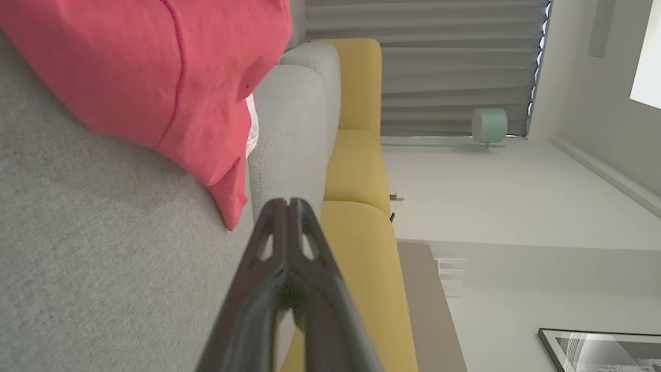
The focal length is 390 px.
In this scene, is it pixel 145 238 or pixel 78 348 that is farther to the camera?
pixel 145 238

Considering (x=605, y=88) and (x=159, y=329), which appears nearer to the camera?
(x=159, y=329)

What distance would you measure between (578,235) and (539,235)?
0.673ft

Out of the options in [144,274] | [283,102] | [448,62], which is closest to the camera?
[144,274]

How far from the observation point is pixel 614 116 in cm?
305.6

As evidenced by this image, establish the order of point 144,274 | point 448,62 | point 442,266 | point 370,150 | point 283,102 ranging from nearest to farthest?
1. point 144,274
2. point 283,102
3. point 442,266
4. point 370,150
5. point 448,62

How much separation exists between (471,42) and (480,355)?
278.2cm

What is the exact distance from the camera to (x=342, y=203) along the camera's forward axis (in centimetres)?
180.3

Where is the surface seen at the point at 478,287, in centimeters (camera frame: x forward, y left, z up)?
(219.8, -79.8, -55.6)

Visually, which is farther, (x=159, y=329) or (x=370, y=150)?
(x=370, y=150)

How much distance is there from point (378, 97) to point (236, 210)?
2871 mm

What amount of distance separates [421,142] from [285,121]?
3.083 meters

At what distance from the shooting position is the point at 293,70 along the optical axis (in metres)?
1.436

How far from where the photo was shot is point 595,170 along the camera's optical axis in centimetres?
305.8

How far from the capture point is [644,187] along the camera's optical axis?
8.882 feet

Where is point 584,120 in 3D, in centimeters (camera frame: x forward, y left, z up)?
(340.0, -210.4, 54.6)

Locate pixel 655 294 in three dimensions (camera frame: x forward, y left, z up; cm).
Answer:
(217.7, -171.1, -57.7)

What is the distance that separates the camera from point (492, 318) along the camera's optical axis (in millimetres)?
1989

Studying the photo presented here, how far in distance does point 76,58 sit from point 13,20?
1.7 centimetres

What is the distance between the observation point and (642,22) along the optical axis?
9.110 feet

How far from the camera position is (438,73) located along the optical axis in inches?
145.92

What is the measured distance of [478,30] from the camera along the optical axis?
3.539 meters

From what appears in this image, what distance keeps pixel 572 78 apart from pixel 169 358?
418.2 cm
